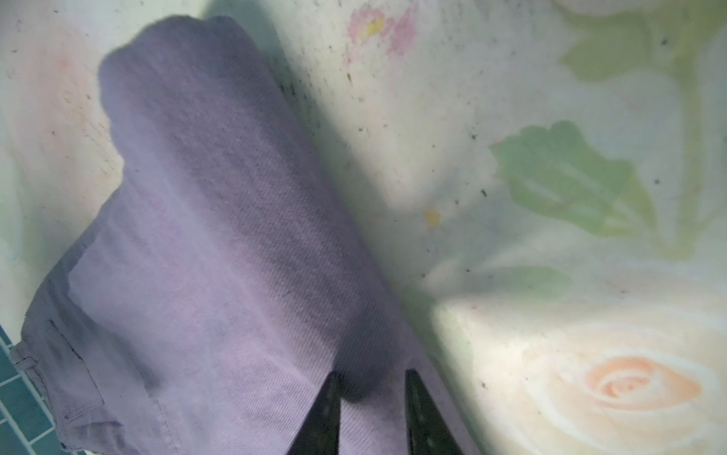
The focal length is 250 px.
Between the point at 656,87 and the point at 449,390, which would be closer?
the point at 656,87

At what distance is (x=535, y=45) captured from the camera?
8.1 cm

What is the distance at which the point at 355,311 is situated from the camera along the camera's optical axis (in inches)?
3.80

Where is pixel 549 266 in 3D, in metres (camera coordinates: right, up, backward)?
(0.068, -0.010, -0.096)

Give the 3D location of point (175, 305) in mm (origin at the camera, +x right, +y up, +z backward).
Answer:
(-112, -37, -148)

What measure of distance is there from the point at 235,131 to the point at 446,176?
7.9 centimetres

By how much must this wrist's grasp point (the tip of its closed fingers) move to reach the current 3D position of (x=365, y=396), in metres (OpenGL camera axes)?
(0.000, -0.005, -0.001)

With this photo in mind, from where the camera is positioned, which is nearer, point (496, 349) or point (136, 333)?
point (496, 349)

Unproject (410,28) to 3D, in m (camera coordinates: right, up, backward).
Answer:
(0.015, 0.071, -0.093)

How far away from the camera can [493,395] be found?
120 mm

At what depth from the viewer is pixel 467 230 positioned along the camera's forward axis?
0.342 ft

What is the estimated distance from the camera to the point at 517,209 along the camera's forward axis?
9.5 centimetres

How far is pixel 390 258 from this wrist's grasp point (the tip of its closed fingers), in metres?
0.05

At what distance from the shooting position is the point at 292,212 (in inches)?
3.63

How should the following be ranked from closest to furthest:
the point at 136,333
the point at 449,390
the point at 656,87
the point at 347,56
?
1. the point at 656,87
2. the point at 347,56
3. the point at 449,390
4. the point at 136,333

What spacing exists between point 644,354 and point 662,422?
2.9 centimetres

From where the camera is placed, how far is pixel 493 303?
0.11 metres

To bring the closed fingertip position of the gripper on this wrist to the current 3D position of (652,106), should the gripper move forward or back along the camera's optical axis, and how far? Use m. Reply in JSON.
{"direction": "back", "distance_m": 0.020}

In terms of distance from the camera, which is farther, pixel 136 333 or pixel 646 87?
pixel 136 333

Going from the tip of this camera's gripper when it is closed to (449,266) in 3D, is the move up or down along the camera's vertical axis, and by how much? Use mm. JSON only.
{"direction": "up", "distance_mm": 38}

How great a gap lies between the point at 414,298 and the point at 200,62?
0.388ft

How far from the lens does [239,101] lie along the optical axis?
0.289ft

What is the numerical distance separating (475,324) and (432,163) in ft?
0.22

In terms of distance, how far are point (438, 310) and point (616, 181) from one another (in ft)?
0.25

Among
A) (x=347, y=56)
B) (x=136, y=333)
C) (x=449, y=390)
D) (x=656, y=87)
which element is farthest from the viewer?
(x=136, y=333)

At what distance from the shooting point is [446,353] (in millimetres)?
123
